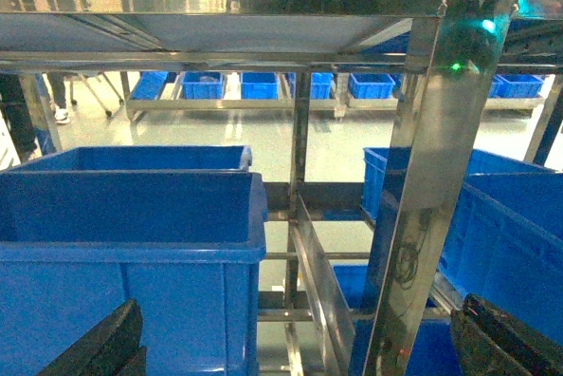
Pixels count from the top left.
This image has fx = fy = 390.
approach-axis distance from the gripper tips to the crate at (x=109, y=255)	21.2 cm
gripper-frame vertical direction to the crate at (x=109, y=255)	down
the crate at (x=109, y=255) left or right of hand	left
